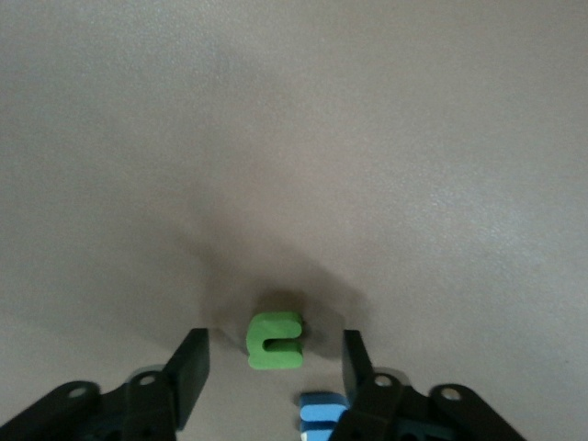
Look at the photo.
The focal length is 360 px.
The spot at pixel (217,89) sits 0.138 m from the camera.
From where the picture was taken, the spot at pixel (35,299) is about 0.155 m away.
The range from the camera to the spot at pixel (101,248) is 0.150 m.
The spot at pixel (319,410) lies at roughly 0.158 m from the camera.
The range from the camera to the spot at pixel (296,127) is 0.140 m.
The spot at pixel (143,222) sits 0.148 m from the camera.
